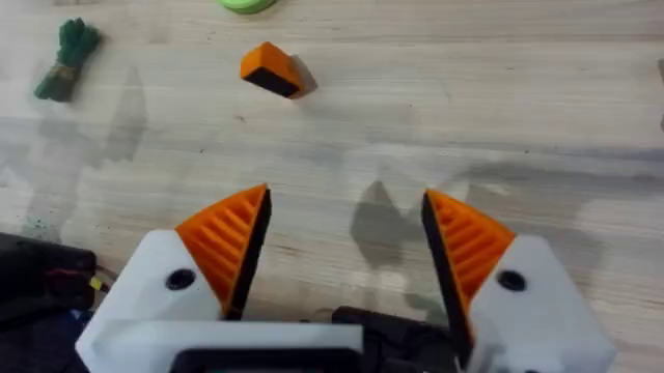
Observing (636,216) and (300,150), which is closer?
(636,216)

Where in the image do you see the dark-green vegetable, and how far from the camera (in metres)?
[63,60], 0.429 metres

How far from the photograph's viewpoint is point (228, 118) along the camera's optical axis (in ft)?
1.277

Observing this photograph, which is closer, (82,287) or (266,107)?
(266,107)

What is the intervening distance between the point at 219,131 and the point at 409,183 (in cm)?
20.2

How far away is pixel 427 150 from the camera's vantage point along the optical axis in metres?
0.331

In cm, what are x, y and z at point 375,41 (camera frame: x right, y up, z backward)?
(3.5, 12.6, -34.2)

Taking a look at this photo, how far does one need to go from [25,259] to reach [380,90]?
17.67 inches

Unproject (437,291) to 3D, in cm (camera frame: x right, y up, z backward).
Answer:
(8.8, -9.7, -33.1)

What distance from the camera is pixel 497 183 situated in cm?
31.5

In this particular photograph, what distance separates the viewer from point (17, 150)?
48.3 cm

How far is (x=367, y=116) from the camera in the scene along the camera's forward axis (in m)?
0.346

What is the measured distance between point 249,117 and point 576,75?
289 millimetres

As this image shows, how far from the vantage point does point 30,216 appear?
0.478 metres

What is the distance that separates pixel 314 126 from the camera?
0.362 metres

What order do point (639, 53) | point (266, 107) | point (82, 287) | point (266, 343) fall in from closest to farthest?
point (266, 343)
point (639, 53)
point (266, 107)
point (82, 287)

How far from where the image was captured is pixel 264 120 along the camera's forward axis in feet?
1.238

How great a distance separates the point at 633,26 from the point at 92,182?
54.8 centimetres
